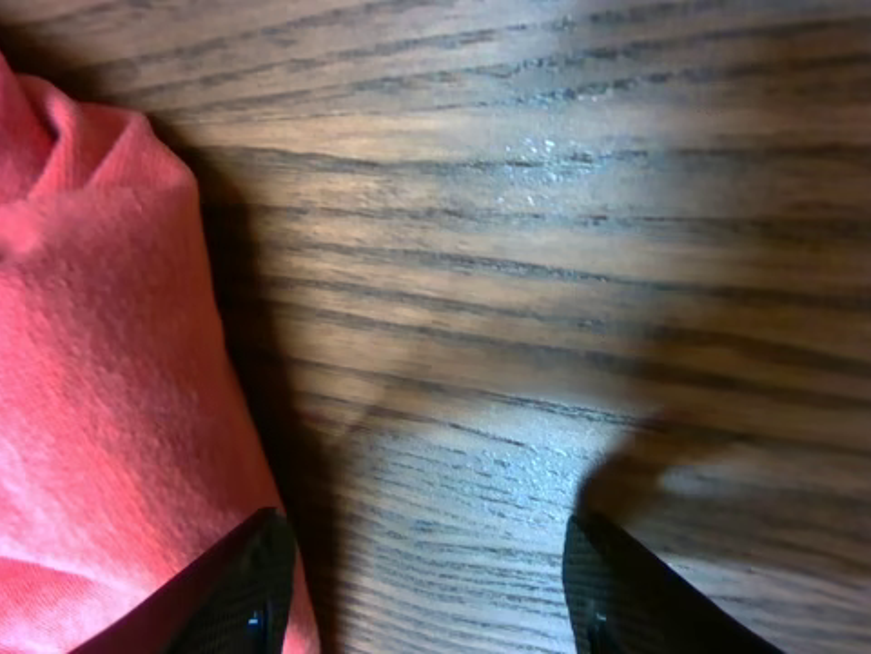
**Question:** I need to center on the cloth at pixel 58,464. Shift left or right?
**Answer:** left

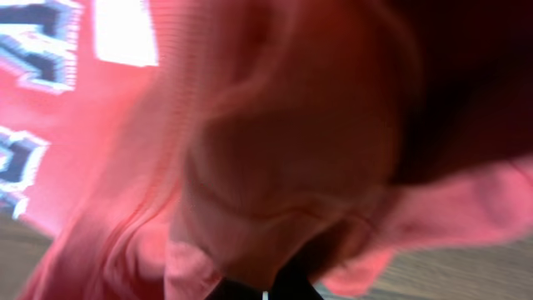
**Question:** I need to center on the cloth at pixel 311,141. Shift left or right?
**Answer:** right

